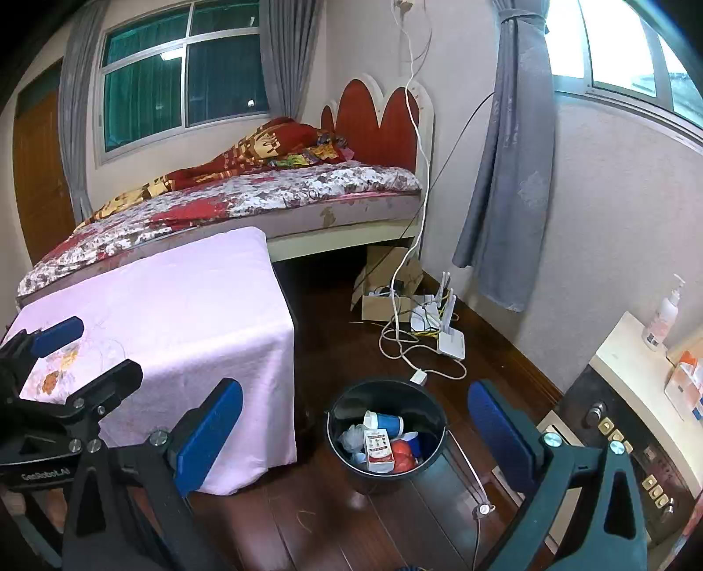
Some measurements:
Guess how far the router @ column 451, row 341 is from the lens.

about 970 millimeters

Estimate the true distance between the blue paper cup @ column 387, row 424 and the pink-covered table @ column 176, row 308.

about 536 millimeters

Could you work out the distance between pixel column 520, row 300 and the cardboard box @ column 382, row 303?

about 554 millimeters

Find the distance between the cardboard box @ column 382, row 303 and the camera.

about 1080 millimeters

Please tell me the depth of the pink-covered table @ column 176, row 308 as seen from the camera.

about 469 millimeters

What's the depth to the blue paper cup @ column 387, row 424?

about 588 millimeters

